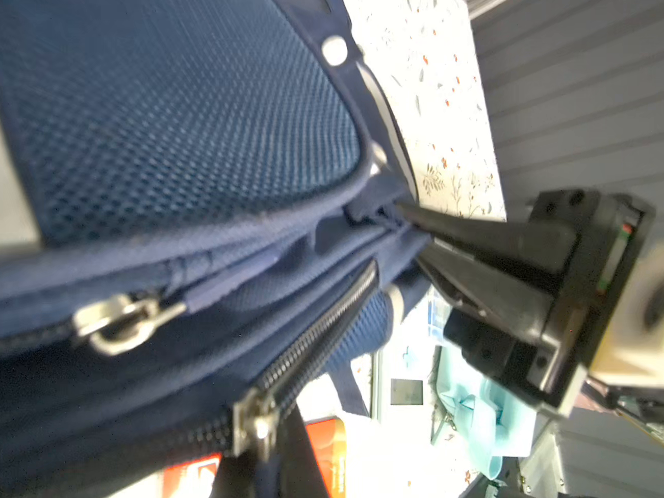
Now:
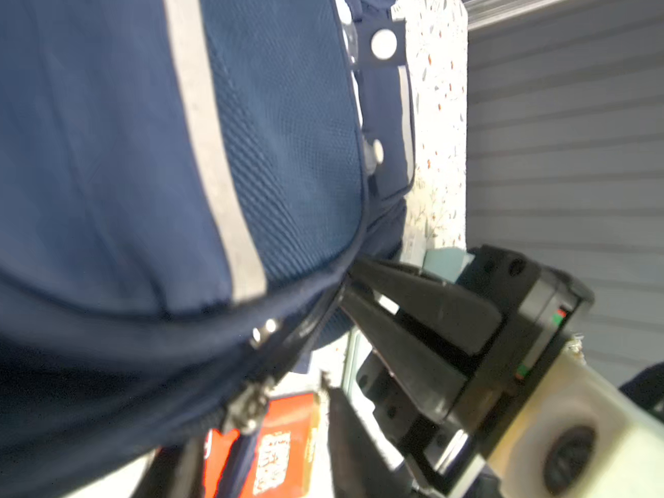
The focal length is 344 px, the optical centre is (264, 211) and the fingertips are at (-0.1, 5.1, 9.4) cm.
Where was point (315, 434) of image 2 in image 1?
[344, 461]
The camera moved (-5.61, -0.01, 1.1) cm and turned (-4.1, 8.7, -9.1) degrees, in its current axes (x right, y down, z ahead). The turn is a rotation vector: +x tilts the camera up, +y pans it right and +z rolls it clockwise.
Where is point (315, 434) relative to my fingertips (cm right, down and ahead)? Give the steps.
Same point in image 1: (344, 461)
Lens distortion: small
Corrected for the turn = (344, 461) rotated by (4.1, -8.7, 9.1) degrees = (252, 427)
Parallax in x = 252 − 315 = -63 px
Pixels from centre = 252 − 264 = -12 px
Depth = (focal length × move right − pixels from centre × move ahead) ÷ parallax = (344 × (-5.61) − (-12) × 1.1) ÷ (-63) = (-1929.84 − (-13.2)) ÷ (-63) = -1916.64 ÷ (-63) = 30.4 cm
Right of the camera ≈ 4.5 cm
Down from the camera ≈ 18.4 cm
Offset = (right, down, depth) − fingertips = (4.5, 18.4, 30.4) − (-0.1, 5.1, 9.4) = (4.6, 13.3, 21.0) cm
Would the fingertips close on that exact spot? no
